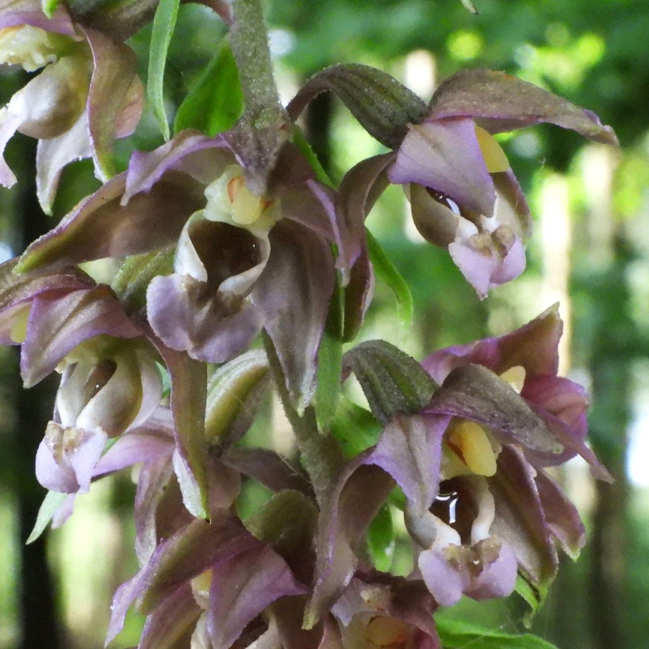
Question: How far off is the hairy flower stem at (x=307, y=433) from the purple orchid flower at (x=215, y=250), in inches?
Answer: Roughly 0.5 in

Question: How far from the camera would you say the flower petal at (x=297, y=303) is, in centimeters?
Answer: Roughly 7.2 cm

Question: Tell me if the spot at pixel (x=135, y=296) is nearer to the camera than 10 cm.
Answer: Yes

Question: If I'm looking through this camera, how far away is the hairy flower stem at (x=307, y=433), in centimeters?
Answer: Roughly 7.8 cm

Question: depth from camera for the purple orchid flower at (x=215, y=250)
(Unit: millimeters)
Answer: Roughly 72 mm

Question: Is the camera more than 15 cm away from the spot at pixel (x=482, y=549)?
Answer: No

